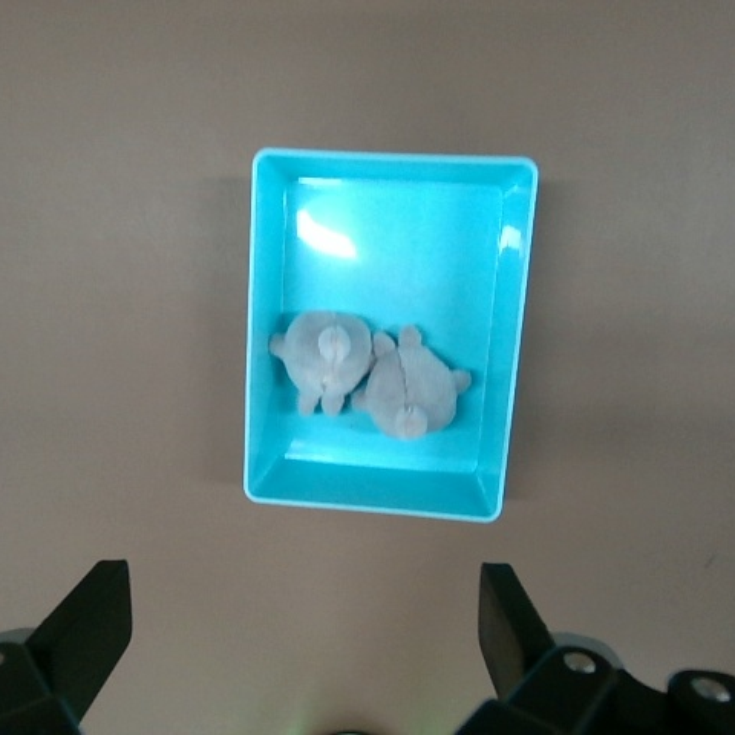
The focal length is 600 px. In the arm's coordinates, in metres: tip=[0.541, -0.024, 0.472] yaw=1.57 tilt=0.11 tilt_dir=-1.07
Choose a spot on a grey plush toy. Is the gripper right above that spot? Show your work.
Grey plush toy: at (409, 394)
Spot straight below the gripper: (372, 375)
Offset right in the picture ≈ 0.036 m
Offset up in the picture ≈ -0.015 m
Picture right, in the arm's axes = (cos(yaw), sin(yaw)) = (cos(1.57), sin(1.57)) = (0.001, 1.000)
Picture up, in the arm's axes = (-sin(yaw), cos(yaw)) = (-1.000, 0.001)
Move = offset right · picture right + offset up · picture up = 0.036 · (0.001, 1.000) + (-0.015) · (-1.000, 0.001) = (0.015, 0.036) m
Goal = tip + move = (0.541, -0.024) + (0.015, 0.036) = (0.556, 0.012) m
Distance to move = √(0.015² + 0.036²) = 0.039 m
Lined up (within 0.02 m)? 0.039 ≥ 0.02, so no
